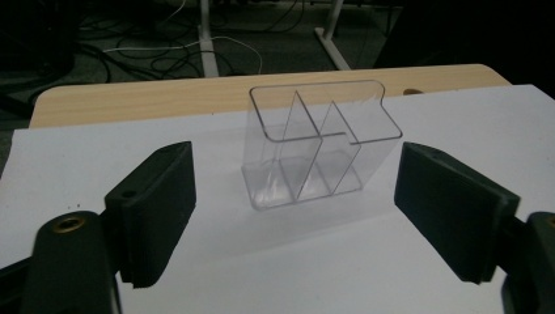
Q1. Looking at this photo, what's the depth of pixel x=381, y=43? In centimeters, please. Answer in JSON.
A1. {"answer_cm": 187.4}

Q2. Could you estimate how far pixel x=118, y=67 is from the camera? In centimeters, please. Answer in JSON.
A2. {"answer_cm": 136.0}

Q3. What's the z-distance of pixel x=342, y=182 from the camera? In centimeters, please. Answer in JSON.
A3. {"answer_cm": 28.1}

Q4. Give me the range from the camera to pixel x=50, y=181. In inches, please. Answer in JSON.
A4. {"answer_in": 10.3}

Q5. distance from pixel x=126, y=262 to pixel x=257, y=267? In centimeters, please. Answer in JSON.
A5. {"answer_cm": 18.7}

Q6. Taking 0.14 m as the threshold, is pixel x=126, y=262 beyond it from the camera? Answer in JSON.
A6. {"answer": false}

